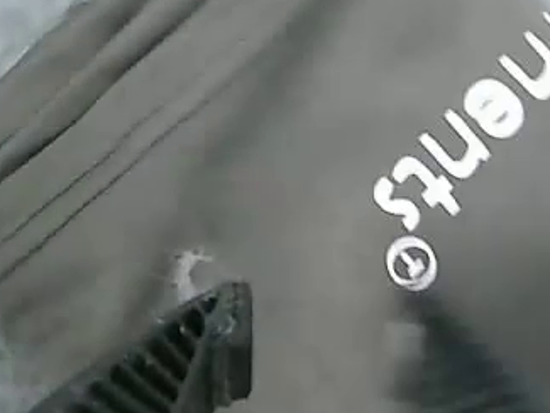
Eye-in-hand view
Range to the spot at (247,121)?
Approx. 7.1 inches.

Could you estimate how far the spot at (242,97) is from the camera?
Approx. 7.1 inches.

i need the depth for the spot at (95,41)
Approx. 7.2 inches.

